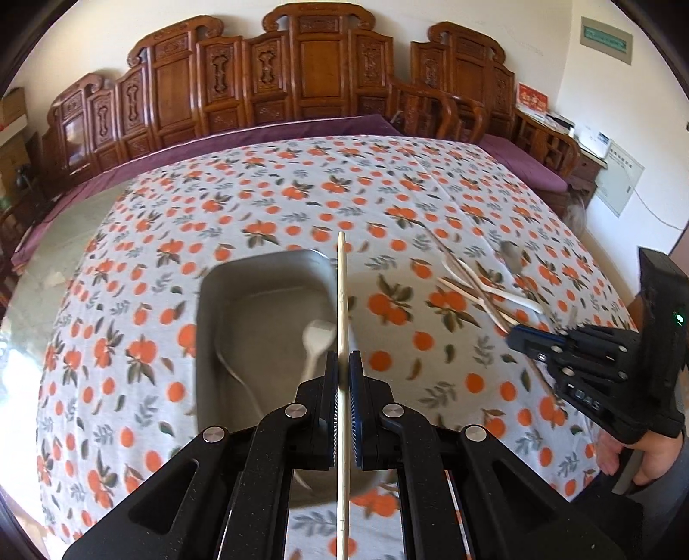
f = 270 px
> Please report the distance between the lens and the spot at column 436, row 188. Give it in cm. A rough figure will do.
The spot at column 436, row 188 sits about 44 centimeters away.
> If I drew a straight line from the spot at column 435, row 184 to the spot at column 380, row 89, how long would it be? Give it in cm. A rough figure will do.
Roughly 94 centimeters in a straight line.
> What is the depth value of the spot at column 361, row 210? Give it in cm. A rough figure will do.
Close to 38 centimeters.
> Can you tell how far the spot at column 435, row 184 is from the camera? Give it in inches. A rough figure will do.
Around 18 inches.
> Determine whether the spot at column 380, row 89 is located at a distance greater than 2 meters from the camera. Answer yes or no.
No
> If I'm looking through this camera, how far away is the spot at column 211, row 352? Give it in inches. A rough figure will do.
I'd say 8 inches.
